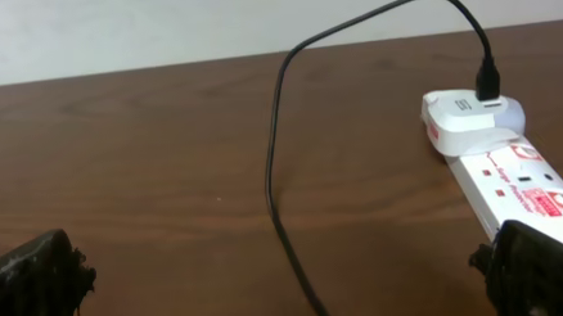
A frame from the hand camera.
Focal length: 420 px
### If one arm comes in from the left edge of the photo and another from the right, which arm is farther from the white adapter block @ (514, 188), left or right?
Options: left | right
left

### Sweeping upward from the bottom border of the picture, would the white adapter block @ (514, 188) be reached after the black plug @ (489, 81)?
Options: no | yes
no

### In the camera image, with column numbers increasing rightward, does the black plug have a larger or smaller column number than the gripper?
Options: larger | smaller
larger

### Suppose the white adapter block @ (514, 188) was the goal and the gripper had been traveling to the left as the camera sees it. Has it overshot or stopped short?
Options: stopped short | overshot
overshot

